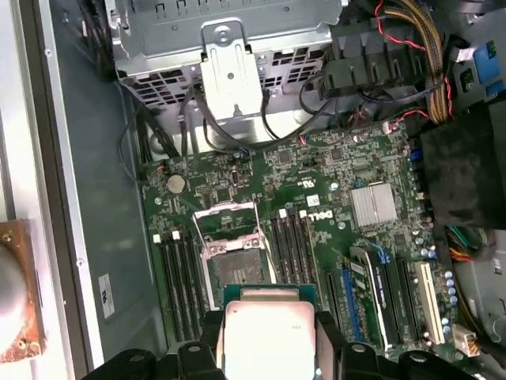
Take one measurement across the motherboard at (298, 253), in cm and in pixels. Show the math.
Physical size ≈ 30.8 cm
Endpoints: (154, 265), (432, 242)
Size in the image = √((432 − 154)² + (265 − 242)²) = 279 px
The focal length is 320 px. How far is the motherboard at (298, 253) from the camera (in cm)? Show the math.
Distance from the camera = focal length × physical size ÷ size in the image = 320 × 30.8 ÷ 279 = 35.3 cm
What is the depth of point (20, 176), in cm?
36.8
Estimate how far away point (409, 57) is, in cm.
28.1
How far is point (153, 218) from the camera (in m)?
0.35
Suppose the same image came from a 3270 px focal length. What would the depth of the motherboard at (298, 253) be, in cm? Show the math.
Distance from the camera = focal length × physical size ÷ size in the image = 3270 × 30.8 ÷ 279 = 361.0 cm
